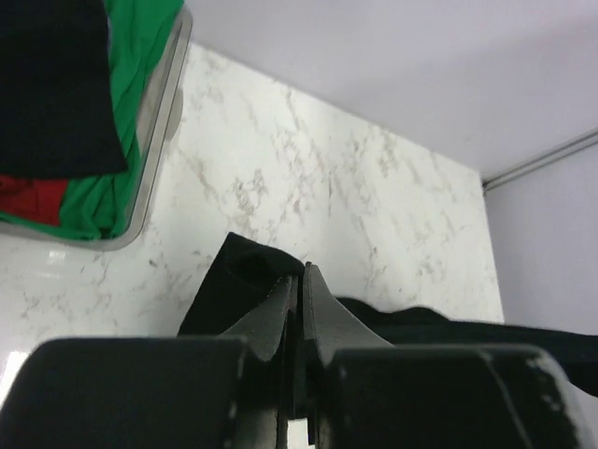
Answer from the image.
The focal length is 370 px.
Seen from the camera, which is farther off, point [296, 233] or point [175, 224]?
point [296, 233]
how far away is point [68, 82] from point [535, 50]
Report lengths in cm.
76.5 centimetres
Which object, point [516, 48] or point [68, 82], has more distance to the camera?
point [516, 48]
